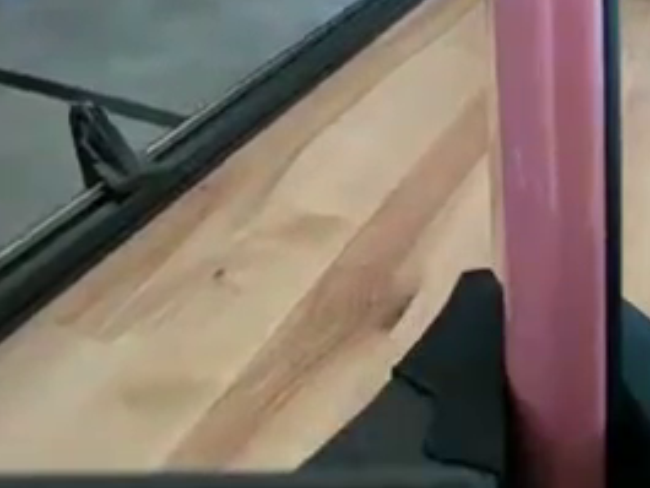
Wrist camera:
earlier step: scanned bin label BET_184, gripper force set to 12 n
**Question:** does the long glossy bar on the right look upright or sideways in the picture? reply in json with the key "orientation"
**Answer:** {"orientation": "upright"}

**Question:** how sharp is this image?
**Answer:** it's rather soft and blurry, with little fine detail.

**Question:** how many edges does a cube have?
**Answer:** 12 edges

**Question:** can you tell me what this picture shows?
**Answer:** a close-up of a light wood-grain surface with a dark edge, a shiny pink bar on the right and some black material beside it.

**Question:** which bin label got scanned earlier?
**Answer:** BET_184

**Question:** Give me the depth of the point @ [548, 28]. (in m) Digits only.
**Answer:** 0.062

